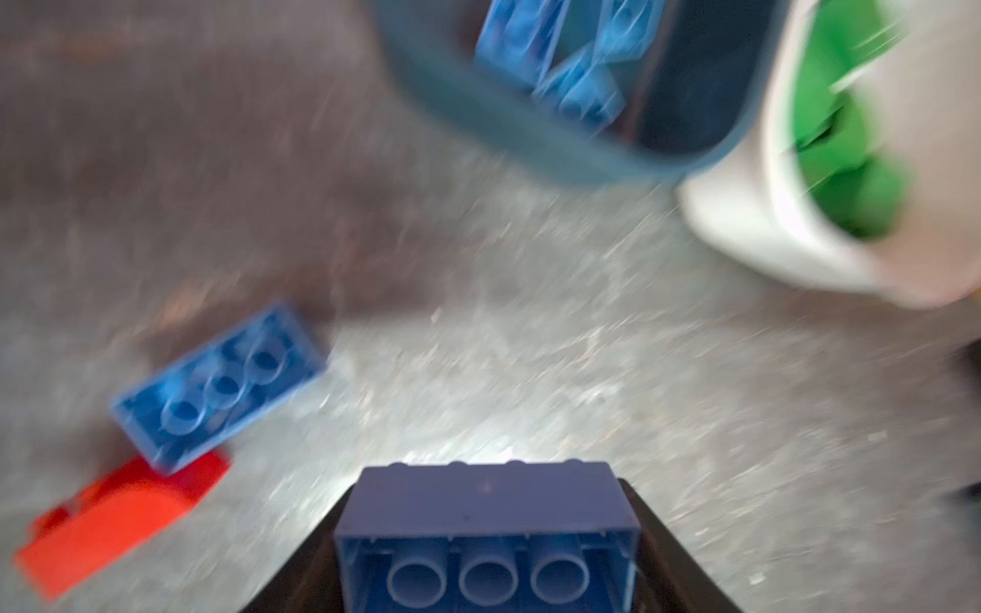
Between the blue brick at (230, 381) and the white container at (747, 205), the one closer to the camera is the blue brick.
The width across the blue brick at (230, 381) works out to 3 centimeters.
